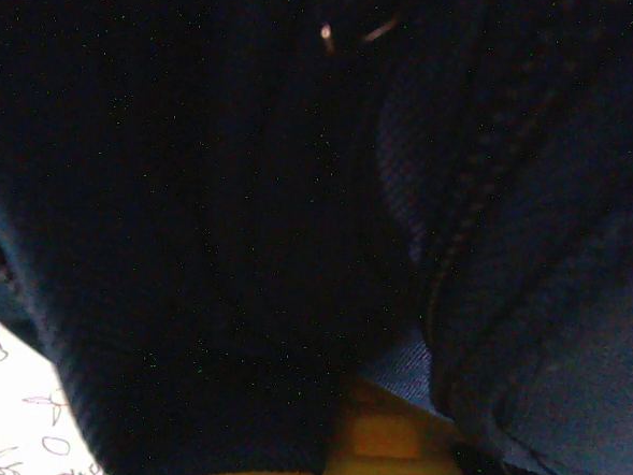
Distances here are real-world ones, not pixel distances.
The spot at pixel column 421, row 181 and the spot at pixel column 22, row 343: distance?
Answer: Around 4 inches.
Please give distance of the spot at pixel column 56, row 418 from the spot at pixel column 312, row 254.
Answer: Around 3 inches.
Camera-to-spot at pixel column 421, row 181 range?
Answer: Around 3 inches.
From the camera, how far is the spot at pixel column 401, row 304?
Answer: Around 4 inches.
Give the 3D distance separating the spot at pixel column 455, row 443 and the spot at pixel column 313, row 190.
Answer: Around 2 inches.
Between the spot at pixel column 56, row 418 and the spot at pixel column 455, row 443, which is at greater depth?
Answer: The spot at pixel column 56, row 418.
